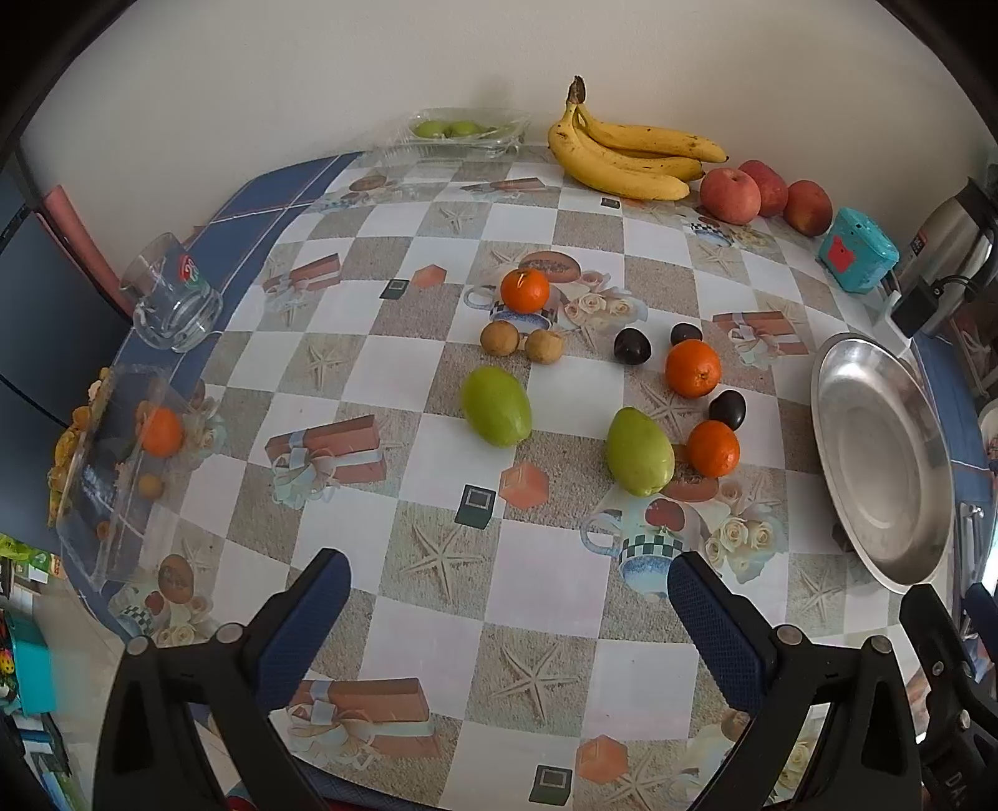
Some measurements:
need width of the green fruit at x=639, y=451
about 47 mm
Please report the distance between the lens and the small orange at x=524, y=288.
about 260 mm
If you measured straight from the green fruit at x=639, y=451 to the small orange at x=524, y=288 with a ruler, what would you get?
about 142 mm
